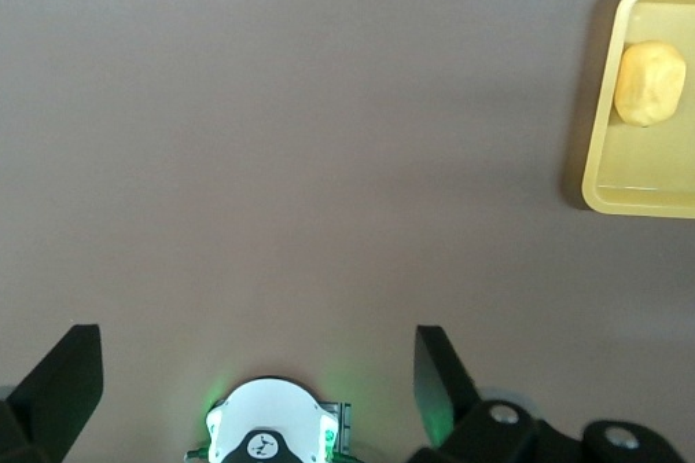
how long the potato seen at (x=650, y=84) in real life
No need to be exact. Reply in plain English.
Somewhere around 9 cm.
